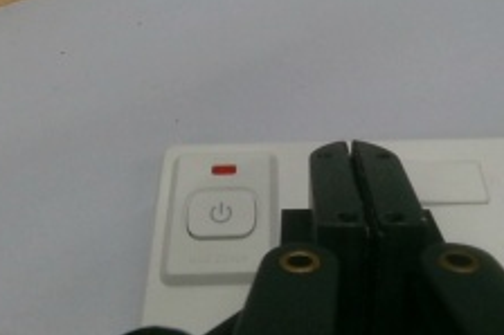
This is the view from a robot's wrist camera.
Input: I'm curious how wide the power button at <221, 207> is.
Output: To grasp the power button at <221, 207>, the gripper must open about 18 mm.
